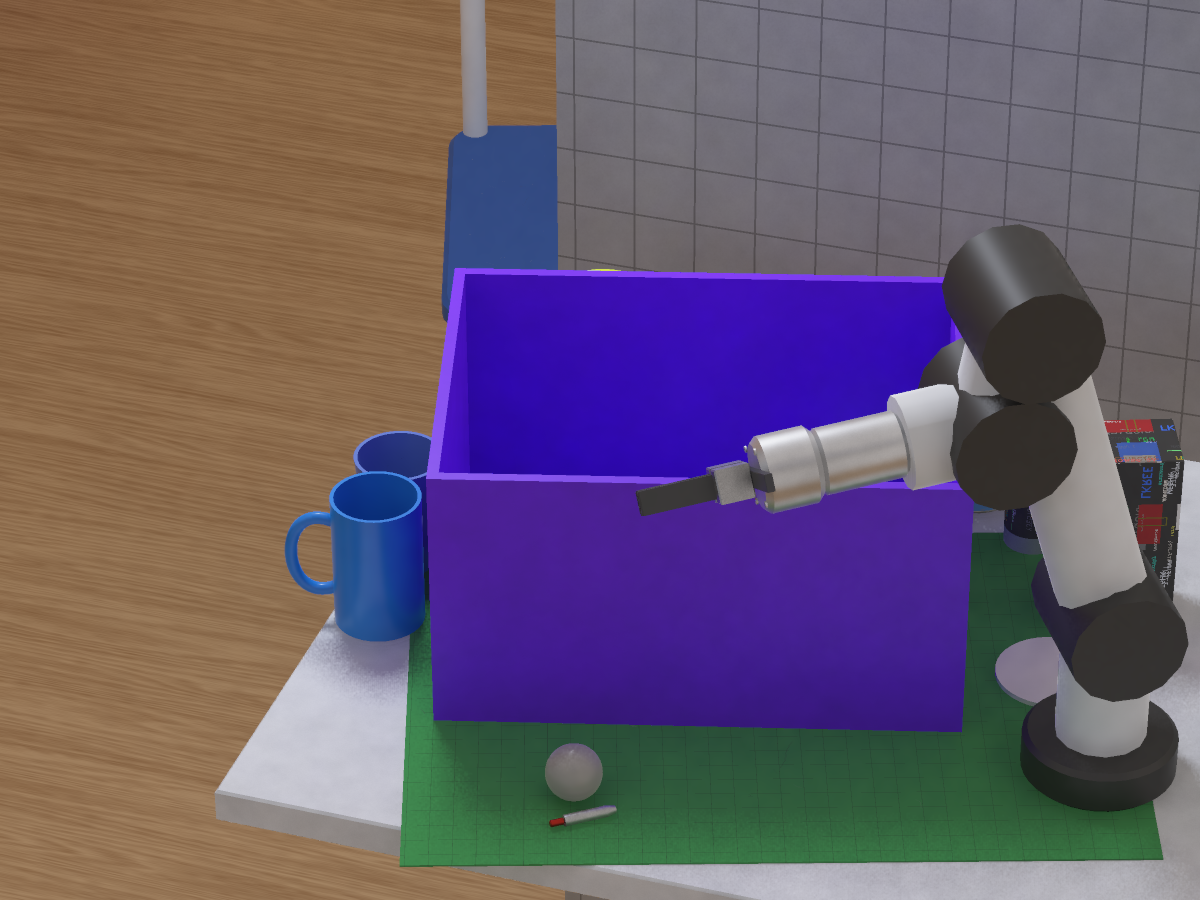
What is the depth value of the spot at (1104,734) (m)? Answer in JSON. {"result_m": 3.22}
From the camera, how far is the plug at (584,816) (m)? Answer in JSON. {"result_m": 3.22}
Find the distance between the ball at (573,772) and the spot at (929,655). (Unit: m) Answer in JSON. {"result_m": 0.28}
I'd like to know which is nearer the camera: the ball at (573,772) or the spot at (465,899). Answer in JSON. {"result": "ball at (573,772)"}
What's the range from the camera to the mug at (370,555) (m)? Answer in JSON. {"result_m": 3.37}
